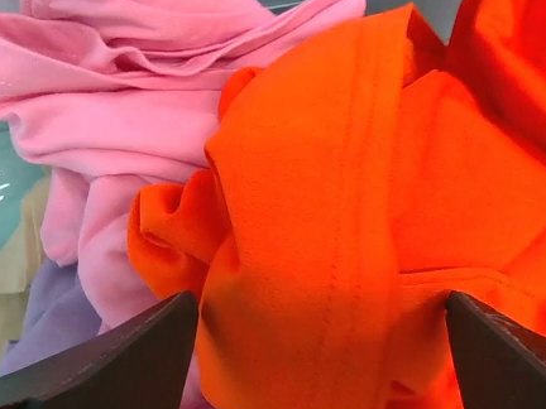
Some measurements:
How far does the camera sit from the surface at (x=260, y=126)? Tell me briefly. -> Around 15.4 centimeters.
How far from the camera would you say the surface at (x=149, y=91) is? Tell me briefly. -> Depth: 21.8 centimeters.
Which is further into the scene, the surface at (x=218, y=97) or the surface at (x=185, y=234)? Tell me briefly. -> That would be the surface at (x=218, y=97).
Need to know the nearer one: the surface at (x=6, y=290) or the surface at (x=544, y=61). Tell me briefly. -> The surface at (x=544, y=61) sits closer.
